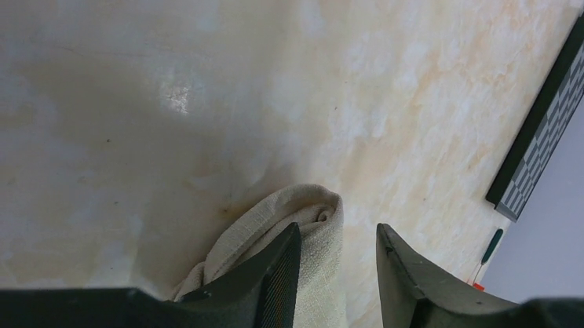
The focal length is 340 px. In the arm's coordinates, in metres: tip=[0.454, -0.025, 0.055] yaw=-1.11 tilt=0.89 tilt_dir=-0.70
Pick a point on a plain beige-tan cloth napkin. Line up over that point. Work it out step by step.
Plain beige-tan cloth napkin: pixel (306, 204)
Going straight down, the gripper lands at: (322, 223)
Offset right in the image ≈ 0.002 m
Offset up in the image ≈ 0.004 m
Image right, in the arm's axes = (cos(yaw), sin(yaw)) = (cos(-1.11), sin(-1.11)) = (0.445, -0.896)
Image up, in the arm's axes = (-sin(yaw), cos(yaw)) = (0.896, 0.445)
Move = offset right * image right + offset up * image up = 0.002 * (0.445, -0.896) + 0.004 * (0.896, 0.445) = (0.004, 0.000) m
Goal = tip + move = (0.454, -0.025) + (0.004, 0.000) = (0.458, -0.025) m
Length of the move = sqrt(0.004^2 + 0.000^2) = 0.004 m
Lined up to begin with (within 0.02 m)? 0.004 < 0.02, so yes
